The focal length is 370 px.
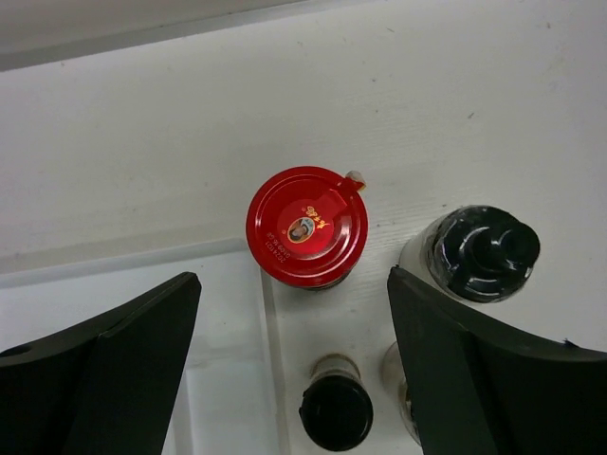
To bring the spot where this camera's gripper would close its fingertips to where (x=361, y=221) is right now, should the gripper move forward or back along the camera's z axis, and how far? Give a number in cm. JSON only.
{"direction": "forward", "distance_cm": 4.9}

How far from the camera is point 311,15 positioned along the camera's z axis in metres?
0.377

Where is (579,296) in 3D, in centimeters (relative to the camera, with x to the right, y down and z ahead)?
(23.1, 5.5, 31.1)

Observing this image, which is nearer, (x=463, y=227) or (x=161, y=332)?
(x=161, y=332)

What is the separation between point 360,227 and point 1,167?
38.0cm

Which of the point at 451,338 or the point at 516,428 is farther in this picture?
the point at 451,338

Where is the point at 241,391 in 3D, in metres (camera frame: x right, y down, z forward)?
(-0.054, 0.135, 0.311)

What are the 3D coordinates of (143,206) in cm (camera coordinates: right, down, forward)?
(-15.3, -2.3, 35.1)

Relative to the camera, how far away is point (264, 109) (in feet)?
1.183

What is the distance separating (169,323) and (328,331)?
21.7cm

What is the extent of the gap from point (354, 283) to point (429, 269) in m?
0.099

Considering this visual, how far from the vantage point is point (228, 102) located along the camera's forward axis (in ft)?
1.196

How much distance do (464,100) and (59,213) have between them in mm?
401

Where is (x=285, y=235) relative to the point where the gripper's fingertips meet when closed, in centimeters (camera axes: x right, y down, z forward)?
(-0.5, -1.7, 5.0)

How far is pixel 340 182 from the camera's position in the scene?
201mm

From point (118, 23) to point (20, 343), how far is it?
0.335 metres

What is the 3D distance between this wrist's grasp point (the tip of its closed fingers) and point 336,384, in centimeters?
9.7

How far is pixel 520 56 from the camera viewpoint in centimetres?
35.4

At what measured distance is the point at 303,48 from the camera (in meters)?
0.370

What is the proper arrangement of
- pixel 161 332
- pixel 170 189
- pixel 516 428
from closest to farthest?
pixel 516 428 → pixel 161 332 → pixel 170 189

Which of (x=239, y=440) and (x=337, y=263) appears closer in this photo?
(x=337, y=263)

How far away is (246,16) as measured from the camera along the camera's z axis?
1.267ft

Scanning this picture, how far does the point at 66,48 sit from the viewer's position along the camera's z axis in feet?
1.291

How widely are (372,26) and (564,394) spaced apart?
394 mm

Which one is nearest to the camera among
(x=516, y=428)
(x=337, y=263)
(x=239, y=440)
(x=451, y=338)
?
(x=516, y=428)

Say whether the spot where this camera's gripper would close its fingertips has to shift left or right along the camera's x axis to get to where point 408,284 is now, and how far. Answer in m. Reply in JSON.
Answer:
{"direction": "right", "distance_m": 0.039}

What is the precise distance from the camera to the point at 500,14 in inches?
14.30
